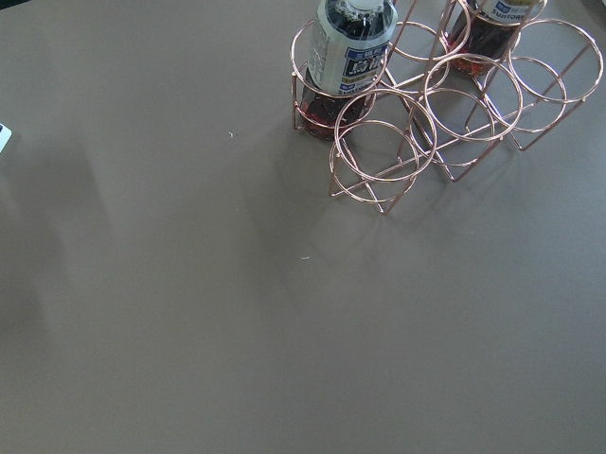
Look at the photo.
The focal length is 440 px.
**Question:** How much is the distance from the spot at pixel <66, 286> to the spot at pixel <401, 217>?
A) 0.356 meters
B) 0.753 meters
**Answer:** A) 0.356 meters

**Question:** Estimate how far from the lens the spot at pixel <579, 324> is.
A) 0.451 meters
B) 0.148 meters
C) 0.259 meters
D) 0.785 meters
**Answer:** A) 0.451 meters

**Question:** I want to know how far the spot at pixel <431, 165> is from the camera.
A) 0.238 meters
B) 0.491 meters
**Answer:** B) 0.491 meters

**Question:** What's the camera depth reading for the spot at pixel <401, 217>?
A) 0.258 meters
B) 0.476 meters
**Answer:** B) 0.476 meters

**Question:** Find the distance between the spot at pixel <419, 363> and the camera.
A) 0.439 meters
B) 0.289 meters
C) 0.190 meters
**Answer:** A) 0.439 meters

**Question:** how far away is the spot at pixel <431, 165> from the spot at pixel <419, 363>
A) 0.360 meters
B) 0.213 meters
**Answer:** B) 0.213 meters

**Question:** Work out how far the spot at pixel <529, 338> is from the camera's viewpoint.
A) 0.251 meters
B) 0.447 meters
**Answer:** B) 0.447 meters

